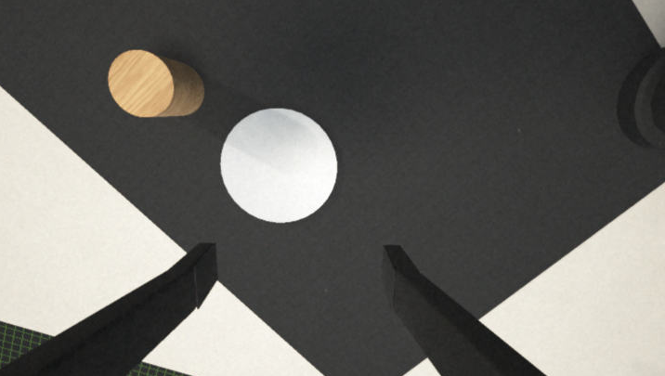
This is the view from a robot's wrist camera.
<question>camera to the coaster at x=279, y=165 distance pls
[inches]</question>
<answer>11.2 inches.</answer>
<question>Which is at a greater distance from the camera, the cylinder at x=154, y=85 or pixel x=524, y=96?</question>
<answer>Pixel x=524, y=96.</answer>
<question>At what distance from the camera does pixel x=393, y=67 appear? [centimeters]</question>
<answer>27.1 centimeters.</answer>
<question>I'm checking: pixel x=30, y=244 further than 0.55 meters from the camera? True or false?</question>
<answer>False.</answer>
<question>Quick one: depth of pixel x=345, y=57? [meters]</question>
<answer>0.268 meters.</answer>
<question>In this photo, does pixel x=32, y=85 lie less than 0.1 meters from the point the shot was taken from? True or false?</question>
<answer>False.</answer>
